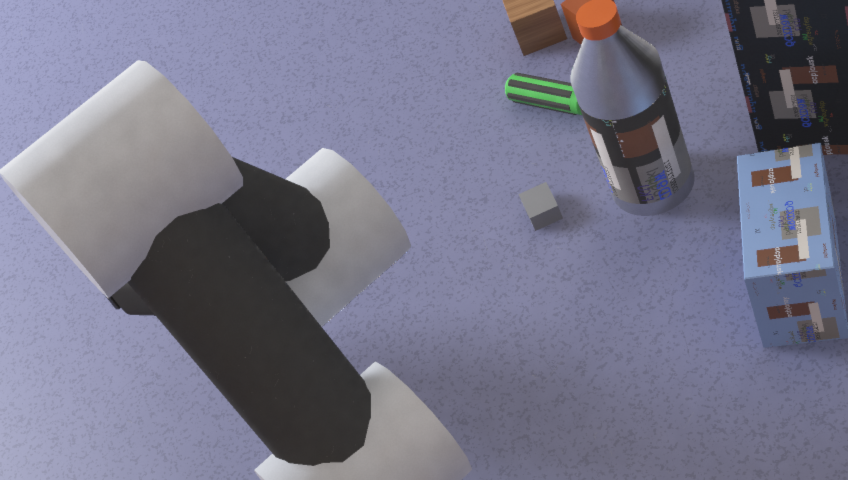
Please identify which of the surface at (133, 98) and the screwdriver at (542, 93) is nearest the camera.
The surface at (133, 98).
What is the depth value of the block at (540, 206)? In metres, please. Round it.
1.15 m.
Distance of the box at (791, 246) from camera < 0.7 m?
No.
